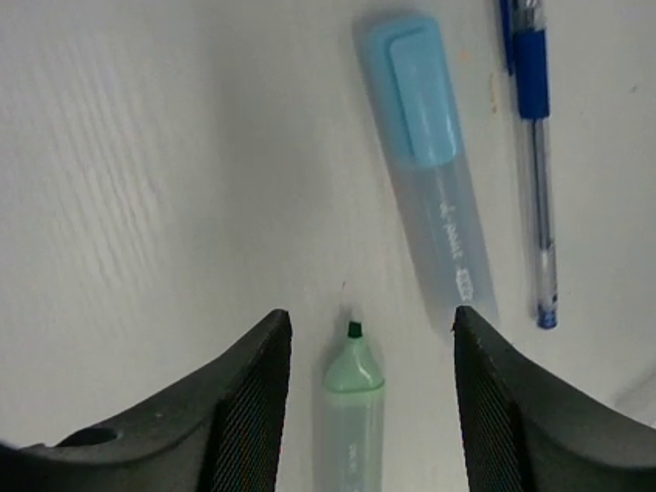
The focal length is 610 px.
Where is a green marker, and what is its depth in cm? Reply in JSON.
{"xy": [354, 381], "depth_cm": 23.0}
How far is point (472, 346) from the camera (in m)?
0.118
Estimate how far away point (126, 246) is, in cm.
19.6
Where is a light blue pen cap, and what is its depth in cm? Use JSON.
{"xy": [402, 48], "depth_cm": 18.2}
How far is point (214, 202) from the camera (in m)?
0.198
